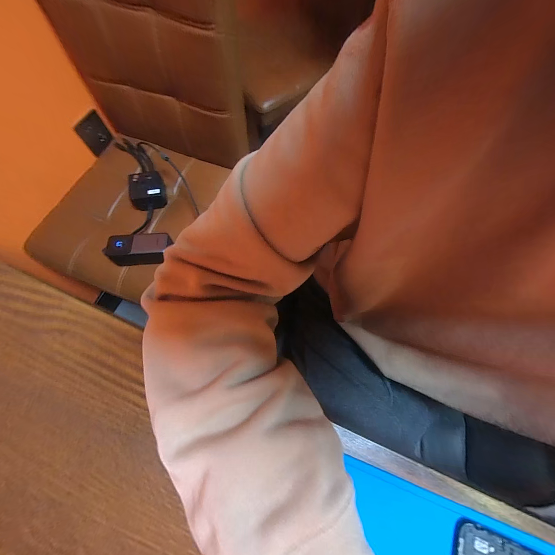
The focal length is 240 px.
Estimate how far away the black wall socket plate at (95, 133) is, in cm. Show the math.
Endpoints: (82, 117), (107, 148)
True span ≈ 11.1 cm
Span in the image = √((107 − 82)² + (148 − 117)²) = 40 px
Distance = focal length × true span / span in the image = 240 × 11.1 / 40 = 66.6 cm
